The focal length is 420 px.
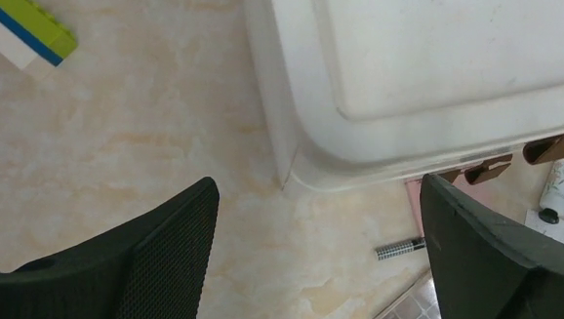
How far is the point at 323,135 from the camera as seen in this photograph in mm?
137

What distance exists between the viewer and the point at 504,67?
0.155m

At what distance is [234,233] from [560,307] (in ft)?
1.124

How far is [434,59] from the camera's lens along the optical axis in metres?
0.154

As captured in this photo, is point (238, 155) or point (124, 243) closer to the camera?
point (124, 243)

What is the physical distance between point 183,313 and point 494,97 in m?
0.129

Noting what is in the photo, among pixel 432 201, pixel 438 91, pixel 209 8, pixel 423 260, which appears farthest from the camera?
pixel 209 8

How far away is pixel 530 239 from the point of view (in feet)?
0.280

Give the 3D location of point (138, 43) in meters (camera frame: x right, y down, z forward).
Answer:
(-0.139, -0.113, 0.416)

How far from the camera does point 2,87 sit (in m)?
0.406

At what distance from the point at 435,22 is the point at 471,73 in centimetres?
2.4

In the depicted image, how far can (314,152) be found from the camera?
13.8cm

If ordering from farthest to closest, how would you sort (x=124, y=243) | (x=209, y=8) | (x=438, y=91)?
(x=209, y=8) → (x=438, y=91) → (x=124, y=243)

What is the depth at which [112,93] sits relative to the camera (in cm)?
40.7

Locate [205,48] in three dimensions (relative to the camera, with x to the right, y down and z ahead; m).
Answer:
(-0.074, -0.110, 0.416)

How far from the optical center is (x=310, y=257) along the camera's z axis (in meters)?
0.388

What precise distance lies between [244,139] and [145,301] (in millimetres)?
315

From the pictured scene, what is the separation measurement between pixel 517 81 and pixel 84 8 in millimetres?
407

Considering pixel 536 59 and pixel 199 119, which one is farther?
pixel 199 119

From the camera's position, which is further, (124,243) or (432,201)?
(432,201)

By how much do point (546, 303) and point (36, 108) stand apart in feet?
1.433

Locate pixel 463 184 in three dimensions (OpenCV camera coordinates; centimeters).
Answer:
(17.8, 2.5, 40.1)

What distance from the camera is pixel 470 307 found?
9.9 centimetres
